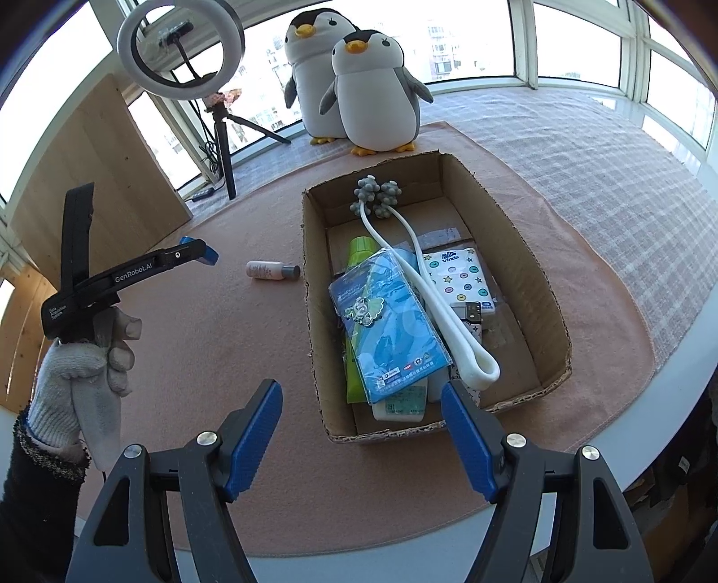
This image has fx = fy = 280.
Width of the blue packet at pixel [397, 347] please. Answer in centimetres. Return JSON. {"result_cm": 5.7}
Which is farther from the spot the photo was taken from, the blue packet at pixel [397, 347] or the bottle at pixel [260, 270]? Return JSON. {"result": "bottle"}
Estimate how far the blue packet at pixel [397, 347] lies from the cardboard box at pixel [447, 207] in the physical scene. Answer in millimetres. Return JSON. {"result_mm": 202}
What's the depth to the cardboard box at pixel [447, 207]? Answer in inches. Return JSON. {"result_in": 11.7}
